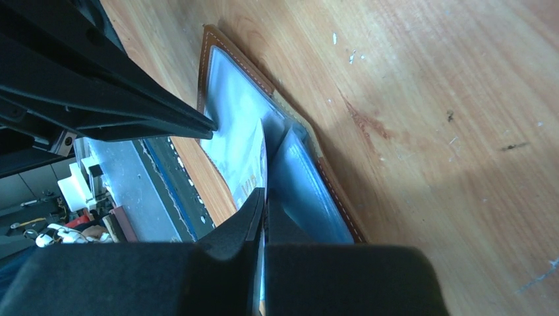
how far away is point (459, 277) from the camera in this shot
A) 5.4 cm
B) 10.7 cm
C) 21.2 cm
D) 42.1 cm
B
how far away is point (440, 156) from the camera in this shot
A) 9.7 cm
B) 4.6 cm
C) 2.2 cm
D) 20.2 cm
A
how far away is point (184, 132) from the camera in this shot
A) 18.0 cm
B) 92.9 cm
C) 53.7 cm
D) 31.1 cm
A
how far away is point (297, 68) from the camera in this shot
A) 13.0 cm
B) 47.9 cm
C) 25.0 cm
A
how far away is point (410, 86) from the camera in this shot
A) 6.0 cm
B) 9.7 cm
B
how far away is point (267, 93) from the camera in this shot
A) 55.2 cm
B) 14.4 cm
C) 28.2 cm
B
